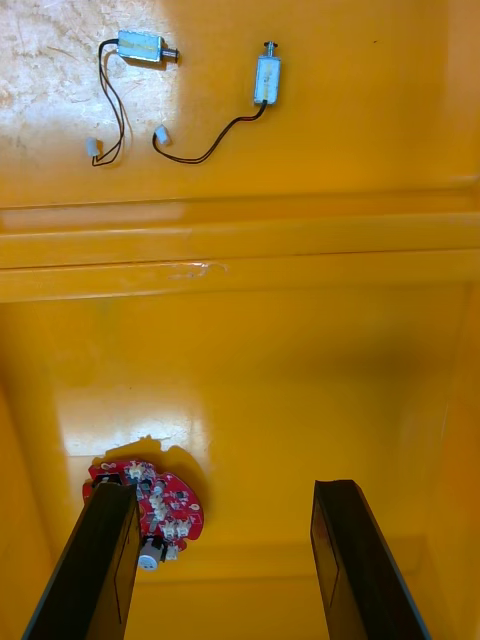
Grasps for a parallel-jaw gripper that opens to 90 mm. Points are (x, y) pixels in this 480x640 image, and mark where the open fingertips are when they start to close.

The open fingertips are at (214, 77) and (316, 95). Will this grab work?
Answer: Yes

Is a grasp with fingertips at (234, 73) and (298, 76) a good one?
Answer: Yes

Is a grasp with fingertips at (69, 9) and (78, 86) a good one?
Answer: No

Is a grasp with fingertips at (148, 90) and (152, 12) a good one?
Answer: Yes

